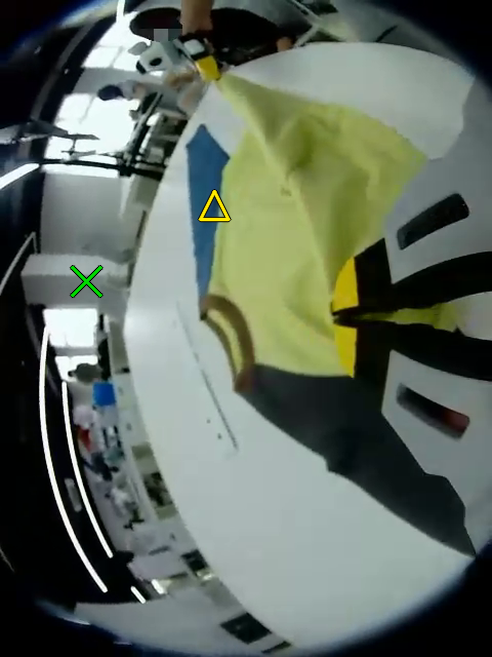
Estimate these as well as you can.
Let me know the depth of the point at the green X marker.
roughly 3.303 metres
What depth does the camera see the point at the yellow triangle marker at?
roughly 0.299 metres
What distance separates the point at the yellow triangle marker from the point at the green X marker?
roughly 4.176 metres
